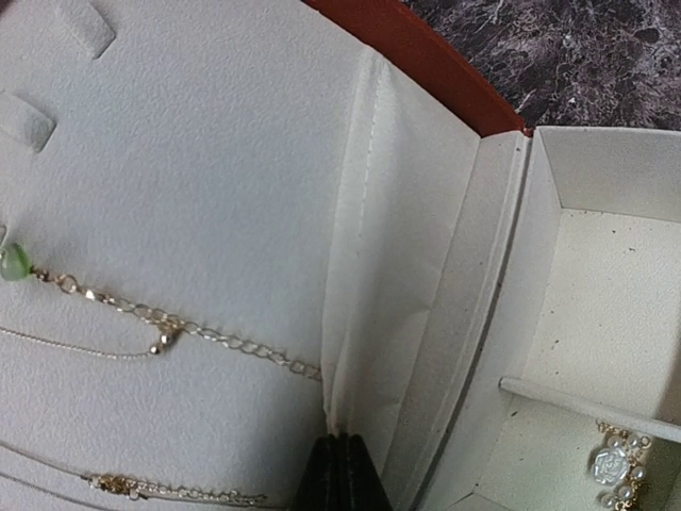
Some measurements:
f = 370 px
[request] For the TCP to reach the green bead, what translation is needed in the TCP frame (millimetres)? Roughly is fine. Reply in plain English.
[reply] In gripper coordinates, the offset from the fingertips to the green bead is 71 mm to the left, 62 mm up and 10 mm back.
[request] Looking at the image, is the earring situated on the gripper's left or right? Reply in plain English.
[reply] From the hand's current position, the earring is to the right.
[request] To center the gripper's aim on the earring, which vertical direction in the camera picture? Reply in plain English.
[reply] From the wrist cam's viewpoint, getting the tool on the earring means going down.
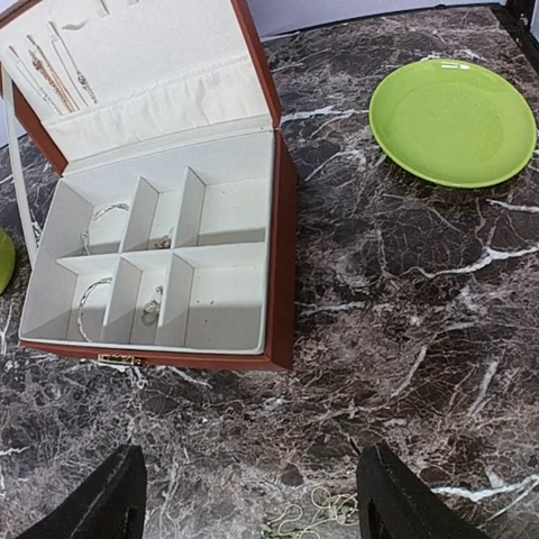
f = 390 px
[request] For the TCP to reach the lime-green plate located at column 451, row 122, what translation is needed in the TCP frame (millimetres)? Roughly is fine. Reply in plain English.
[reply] In gripper coordinates, the offset from the fingertips to the lime-green plate is 175 mm to the right, 79 mm up and 255 mm forward.
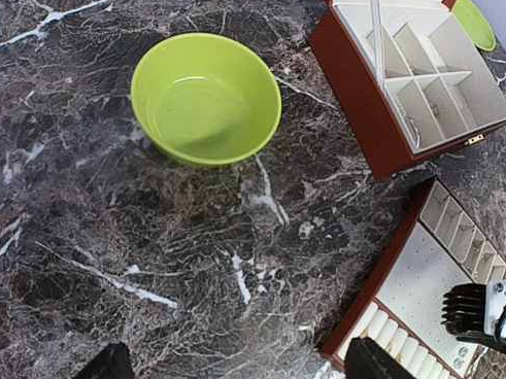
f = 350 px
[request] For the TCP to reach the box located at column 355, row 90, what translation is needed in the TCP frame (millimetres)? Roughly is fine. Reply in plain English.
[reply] In gripper coordinates, the offset from the fingertips to the box located at column 355, row 90 is 115 mm to the right, 30 mm up and 265 mm forward.
